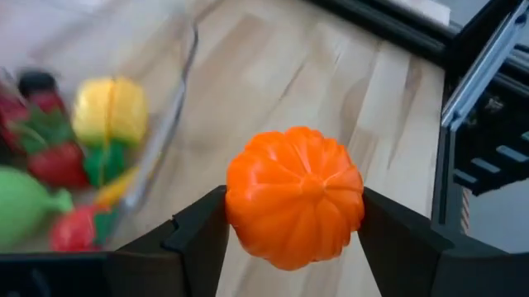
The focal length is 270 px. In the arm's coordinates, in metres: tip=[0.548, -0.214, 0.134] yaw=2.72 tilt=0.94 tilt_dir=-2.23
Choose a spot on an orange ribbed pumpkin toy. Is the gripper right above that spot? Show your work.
Orange ribbed pumpkin toy: pixel (294, 196)
Going straight down, the gripper lands at: (291, 197)
Error right in the picture ≈ -0.010 m
Error up in the picture ≈ -0.011 m
Picture right, in the arm's axes = (cos(yaw), sin(yaw)) = (cos(2.72), sin(2.72)) = (-0.912, 0.409)
Picture up, in the arm's axes = (-sin(yaw), cos(yaw)) = (-0.409, -0.912)
Move = error right × picture right + error up × picture up = -0.010 × (-0.912, 0.409) + (-0.011) × (-0.409, -0.912) = (0.014, 0.006) m
New position = tip + move = (0.548, -0.214) + (0.014, 0.006) = (0.562, -0.208) m
Distance to move = √(0.014² + 0.006²) = 0.015 m
Lined up (within 0.02 m)? 0.015 < 0.02, so yes
